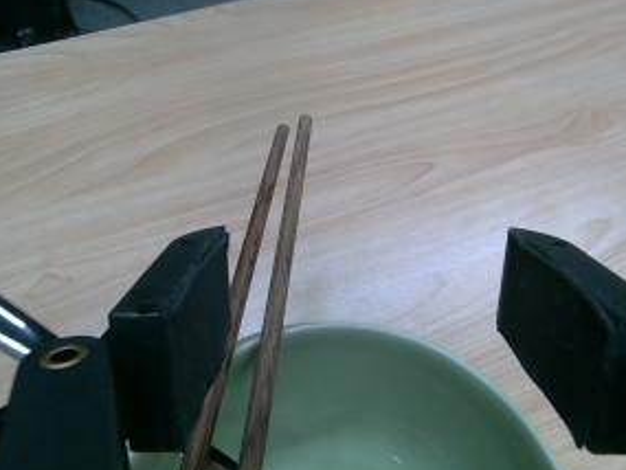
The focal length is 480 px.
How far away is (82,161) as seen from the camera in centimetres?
26.0

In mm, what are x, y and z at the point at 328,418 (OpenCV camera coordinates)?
(5, 64, 165)

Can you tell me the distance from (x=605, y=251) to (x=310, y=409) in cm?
16.4

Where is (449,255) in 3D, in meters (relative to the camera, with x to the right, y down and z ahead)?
(0.065, 0.010, 0.228)

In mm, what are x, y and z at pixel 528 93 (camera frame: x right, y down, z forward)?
(127, -84, 279)

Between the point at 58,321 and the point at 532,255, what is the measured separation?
0.20 metres

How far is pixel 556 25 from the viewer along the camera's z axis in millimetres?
308

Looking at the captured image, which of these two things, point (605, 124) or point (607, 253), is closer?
point (607, 253)

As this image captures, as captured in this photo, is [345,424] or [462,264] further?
[462,264]

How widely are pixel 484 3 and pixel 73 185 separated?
0.934 feet

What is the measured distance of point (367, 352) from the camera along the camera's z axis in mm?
142

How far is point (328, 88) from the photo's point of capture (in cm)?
28.3

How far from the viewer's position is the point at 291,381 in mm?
149

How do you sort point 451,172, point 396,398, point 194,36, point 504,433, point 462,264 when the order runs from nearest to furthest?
point 504,433
point 396,398
point 462,264
point 451,172
point 194,36

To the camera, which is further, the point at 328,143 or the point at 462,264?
the point at 328,143

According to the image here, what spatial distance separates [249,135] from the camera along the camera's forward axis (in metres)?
0.27

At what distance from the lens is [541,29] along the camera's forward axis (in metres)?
0.31

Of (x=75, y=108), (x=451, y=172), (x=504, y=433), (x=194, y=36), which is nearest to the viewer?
(x=504, y=433)

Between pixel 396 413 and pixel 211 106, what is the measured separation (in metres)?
0.20

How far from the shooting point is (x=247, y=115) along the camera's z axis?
0.900 ft

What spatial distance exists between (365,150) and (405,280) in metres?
0.08

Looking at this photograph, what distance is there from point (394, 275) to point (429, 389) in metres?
0.08

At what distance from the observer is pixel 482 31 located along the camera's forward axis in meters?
0.31
